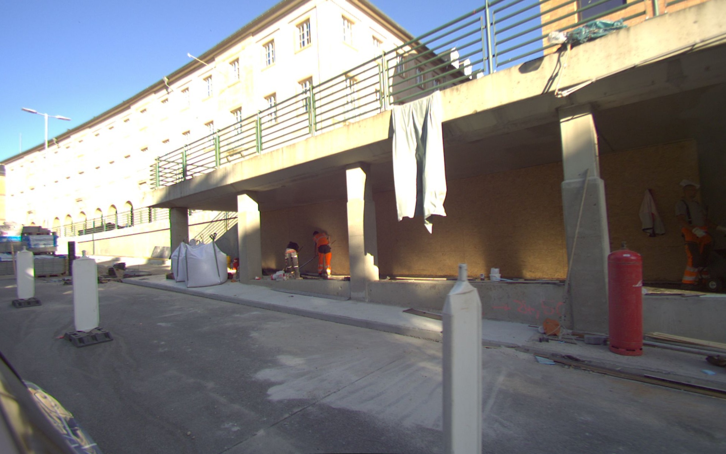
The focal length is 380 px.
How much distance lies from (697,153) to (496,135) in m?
4.42

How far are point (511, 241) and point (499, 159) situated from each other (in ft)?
7.59

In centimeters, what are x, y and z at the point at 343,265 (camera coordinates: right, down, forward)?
(-51, 139, 1344)

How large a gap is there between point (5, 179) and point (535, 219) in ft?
282

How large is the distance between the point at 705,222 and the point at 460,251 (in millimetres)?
5135

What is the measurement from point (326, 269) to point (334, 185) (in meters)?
3.67

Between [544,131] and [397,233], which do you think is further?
[397,233]

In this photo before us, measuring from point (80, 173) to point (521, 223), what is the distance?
50.0 metres

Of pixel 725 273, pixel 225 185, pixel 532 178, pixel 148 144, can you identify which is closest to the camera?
pixel 725 273

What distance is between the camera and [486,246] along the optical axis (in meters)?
10.1

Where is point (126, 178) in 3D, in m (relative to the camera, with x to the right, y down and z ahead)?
(-23.45, -4.70, 38.34)

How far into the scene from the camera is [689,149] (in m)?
7.41

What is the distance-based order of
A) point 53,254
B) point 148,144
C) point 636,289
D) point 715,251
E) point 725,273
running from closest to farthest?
point 636,289, point 725,273, point 715,251, point 53,254, point 148,144

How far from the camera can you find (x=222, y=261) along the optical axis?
34.9 feet

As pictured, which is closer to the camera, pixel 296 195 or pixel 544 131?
pixel 544 131

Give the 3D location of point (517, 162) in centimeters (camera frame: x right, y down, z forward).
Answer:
(381, -146, 897)

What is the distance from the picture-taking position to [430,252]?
1121 centimetres

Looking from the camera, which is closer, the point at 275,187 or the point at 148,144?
the point at 275,187

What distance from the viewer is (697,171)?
7.34 meters

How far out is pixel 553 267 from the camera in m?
9.02

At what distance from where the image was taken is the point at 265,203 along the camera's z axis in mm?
13381

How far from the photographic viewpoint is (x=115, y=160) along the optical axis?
39.3m

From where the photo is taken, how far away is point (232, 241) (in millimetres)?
18943
